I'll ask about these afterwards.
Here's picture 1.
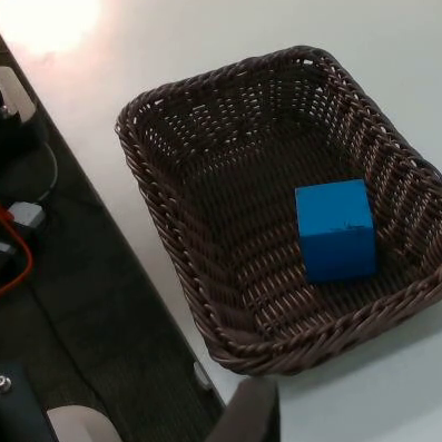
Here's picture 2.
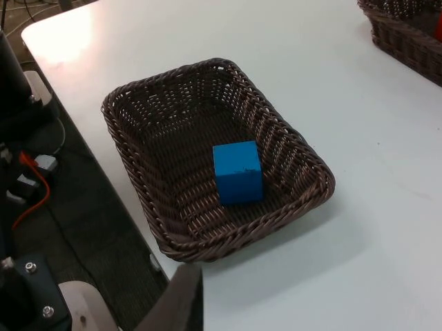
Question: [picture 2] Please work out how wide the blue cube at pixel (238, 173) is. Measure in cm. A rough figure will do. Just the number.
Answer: 5

